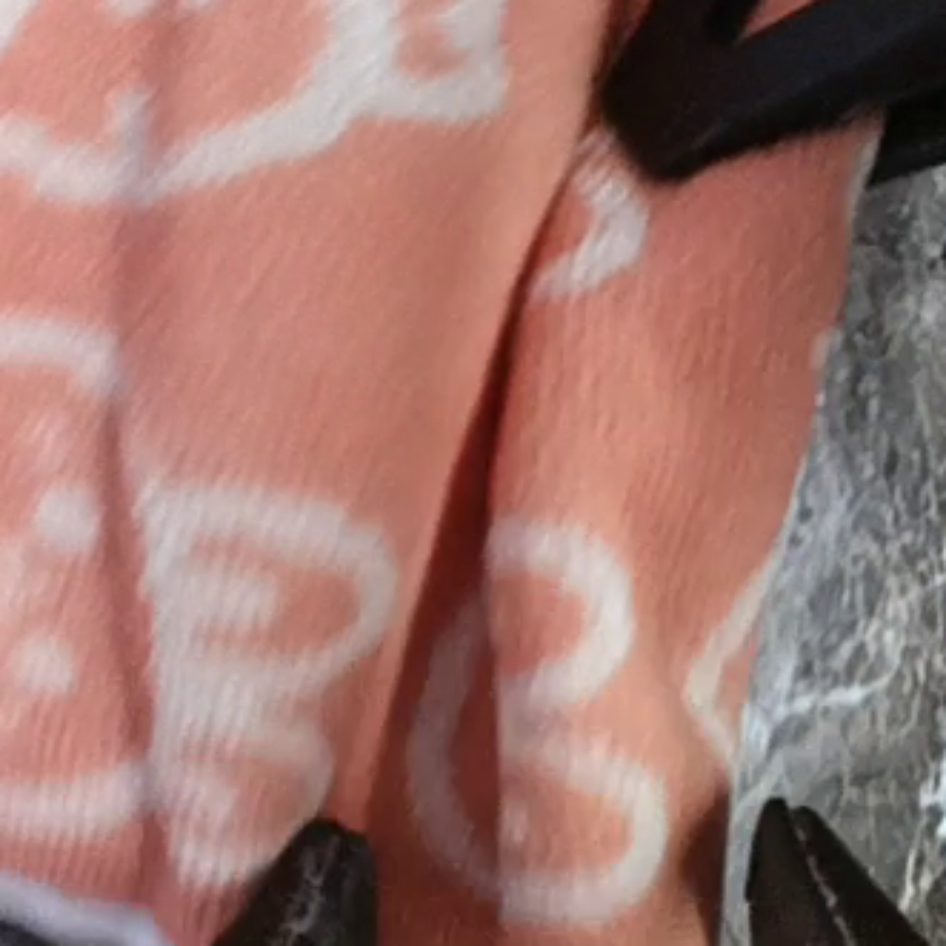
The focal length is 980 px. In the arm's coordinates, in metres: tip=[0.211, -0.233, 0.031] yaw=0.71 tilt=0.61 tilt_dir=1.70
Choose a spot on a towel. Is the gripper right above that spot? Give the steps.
Towel: at (212, 424)
Where the gripper would land: (565, 861)
Error right in the picture ≈ -0.033 m
Error up in the picture ≈ 0.046 m
Picture right, in the arm's axes = (cos(yaw), sin(yaw)) = (cos(0.71), sin(0.71)) = (0.758, 0.652)
Picture up, in the arm's axes = (-sin(yaw), cos(yaw)) = (-0.652, 0.758)
Move = error right × picture right + error up × picture up = -0.033 × (0.758, 0.652) + 0.046 × (-0.652, 0.758) = (-0.055, 0.013) m
Target = tip + move = (0.211, -0.233) + (-0.055, 0.013) = (0.156, -0.220) m
Distance to move = √((-0.055)² + 0.013²) = 0.057 m
Lined up (within 0.02 m)? 0.057 ≥ 0.02, so no
